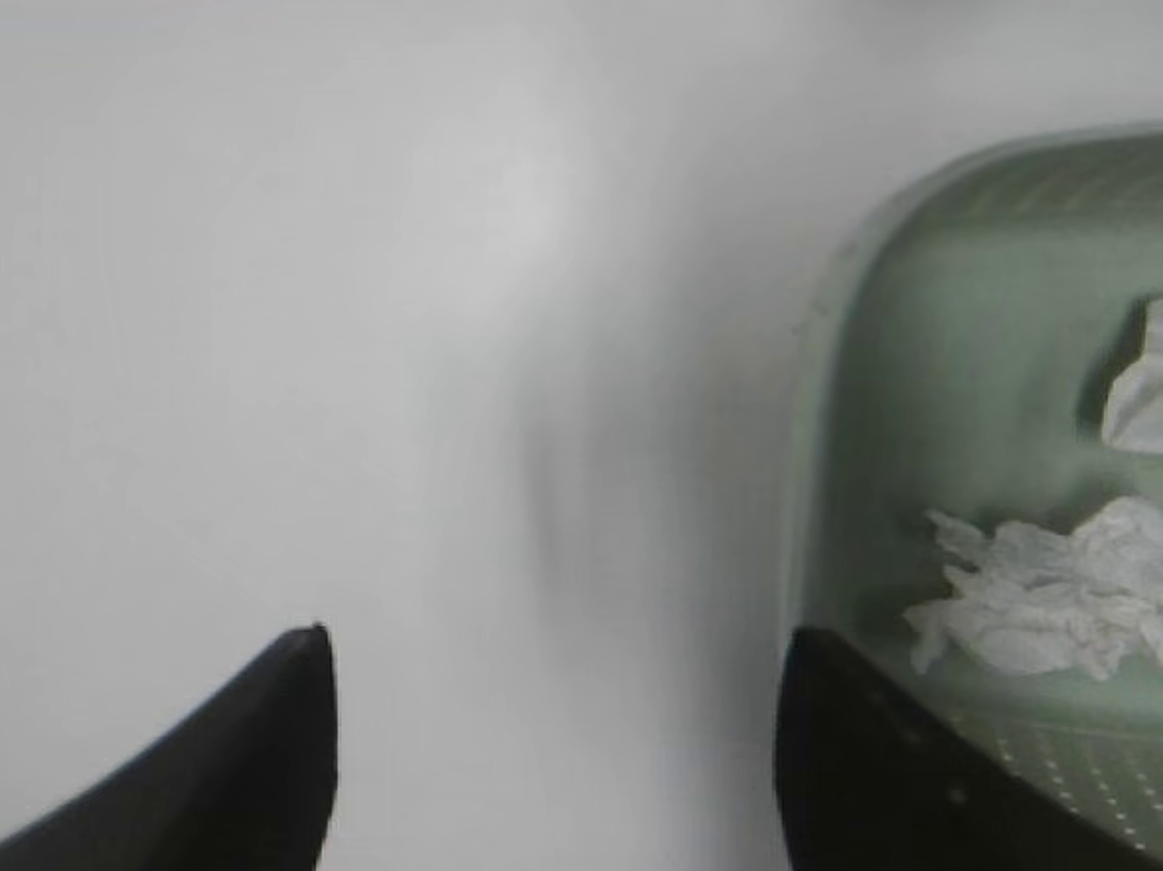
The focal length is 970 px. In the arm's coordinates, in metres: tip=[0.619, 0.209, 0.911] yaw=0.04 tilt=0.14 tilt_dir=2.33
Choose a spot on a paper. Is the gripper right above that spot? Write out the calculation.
Paper: at (1045, 595)
Spot straight below the gripper: (591, 429)
Error right in the image: about 0.115 m
Error up in the image: about -0.039 m
Image right, in the arm's axes = (cos(yaw), sin(yaw)) = (cos(0.04), sin(0.04)) = (0.999, 0.040)
Image up, in the arm's axes = (-sin(yaw), cos(yaw)) = (-0.040, 0.999)
Move = error right * image right + error up * image up = 0.115 * (0.999, 0.040) + (-0.039) * (-0.040, 0.999) = (0.116, -0.034) m
New position = tip + move = (0.619, 0.209) + (0.116, -0.034) = (0.735, 0.175) m
Distance to move = sqrt(0.116^2 + (-0.034)^2) = 0.121 m
Lined up (within 0.02 m)? 0.121 >= 0.02, so no
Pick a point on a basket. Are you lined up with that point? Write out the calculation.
Basket: at (927, 356)
Spot straight below the gripper: (591, 429)
Error right in the image: about 0.080 m
Error up in the image: about 0.021 m
Image right, in the arm's axes = (cos(yaw), sin(yaw)) = (cos(0.04), sin(0.04)) = (0.999, 0.040)
Image up, in the arm's axes = (-sin(yaw), cos(yaw)) = (-0.040, 0.999)
Move = error right * image right + error up * image up = 0.080 * (0.999, 0.040) + 0.021 * (-0.040, 0.999) = (0.079, 0.024) m
New position = tip + move = (0.619, 0.209) + (0.079, 0.024) = (0.698, 0.233) m
Distance to move = sqrt(0.079^2 + 0.024^2) = 0.083 m
Lined up (within 0.02 m)? 0.083 >= 0.02, so no
